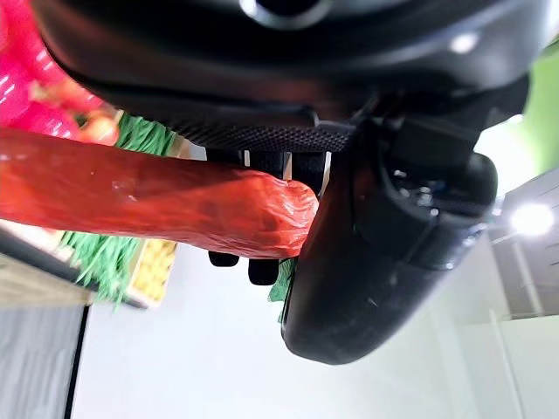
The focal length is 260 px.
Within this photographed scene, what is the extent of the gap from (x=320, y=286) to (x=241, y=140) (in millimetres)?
47

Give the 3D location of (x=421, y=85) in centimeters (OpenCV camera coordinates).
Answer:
(2.2, -2.3, 4.5)

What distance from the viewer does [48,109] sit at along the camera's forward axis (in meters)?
0.32

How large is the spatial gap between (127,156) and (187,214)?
30 mm

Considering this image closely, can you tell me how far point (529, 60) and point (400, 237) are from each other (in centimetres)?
3.7

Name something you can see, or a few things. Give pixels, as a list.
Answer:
- carrot (149,199)

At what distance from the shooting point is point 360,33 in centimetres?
3.8

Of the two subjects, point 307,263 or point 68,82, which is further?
point 68,82

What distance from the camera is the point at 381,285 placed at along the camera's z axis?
2.57 inches

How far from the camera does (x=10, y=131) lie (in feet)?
0.28

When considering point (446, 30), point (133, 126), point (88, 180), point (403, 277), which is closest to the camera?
point (446, 30)

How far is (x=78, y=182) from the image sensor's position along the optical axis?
3.31 inches

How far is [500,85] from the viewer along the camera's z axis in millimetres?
47

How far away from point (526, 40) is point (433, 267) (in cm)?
4.4

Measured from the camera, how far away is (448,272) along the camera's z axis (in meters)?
0.06

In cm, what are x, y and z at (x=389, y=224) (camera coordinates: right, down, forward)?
(2.1, 0.1, 5.7)

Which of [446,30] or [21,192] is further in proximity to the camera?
[21,192]

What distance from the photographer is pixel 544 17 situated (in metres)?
0.04
